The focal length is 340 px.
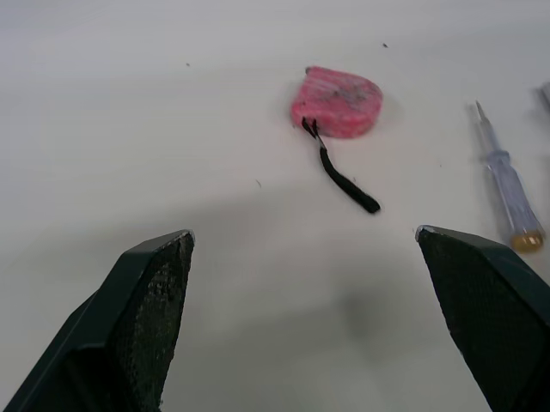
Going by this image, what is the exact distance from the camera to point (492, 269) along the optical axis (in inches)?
2.75

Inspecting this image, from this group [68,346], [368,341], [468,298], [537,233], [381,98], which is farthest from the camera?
[381,98]

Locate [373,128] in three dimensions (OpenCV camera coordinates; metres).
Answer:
(0.054, -0.045, 0.192)

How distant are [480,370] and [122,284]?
79 millimetres

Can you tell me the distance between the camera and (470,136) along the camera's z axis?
0.618 ft

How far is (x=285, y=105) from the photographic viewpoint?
0.204 meters

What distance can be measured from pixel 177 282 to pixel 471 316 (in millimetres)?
72

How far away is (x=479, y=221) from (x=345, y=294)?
76 mm

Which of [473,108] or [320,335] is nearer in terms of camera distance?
[320,335]

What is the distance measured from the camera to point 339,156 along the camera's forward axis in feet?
0.580

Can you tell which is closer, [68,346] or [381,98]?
[68,346]

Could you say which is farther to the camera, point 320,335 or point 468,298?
point 320,335

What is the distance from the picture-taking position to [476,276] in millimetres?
75

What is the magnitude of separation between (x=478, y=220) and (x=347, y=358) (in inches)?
3.58

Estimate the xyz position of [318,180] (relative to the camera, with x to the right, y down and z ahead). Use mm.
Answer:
(20, -13, 165)

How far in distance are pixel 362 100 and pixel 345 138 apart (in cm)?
2.4

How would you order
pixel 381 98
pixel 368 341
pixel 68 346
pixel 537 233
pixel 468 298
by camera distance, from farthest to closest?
pixel 381 98 > pixel 537 233 > pixel 368 341 > pixel 468 298 > pixel 68 346

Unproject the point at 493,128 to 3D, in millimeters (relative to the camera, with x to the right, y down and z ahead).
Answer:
(123, -45, 192)

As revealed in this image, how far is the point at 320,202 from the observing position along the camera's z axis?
15.6cm

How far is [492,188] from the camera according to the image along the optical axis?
164mm

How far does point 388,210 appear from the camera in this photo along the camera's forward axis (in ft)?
0.503

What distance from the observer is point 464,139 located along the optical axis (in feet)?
0.611
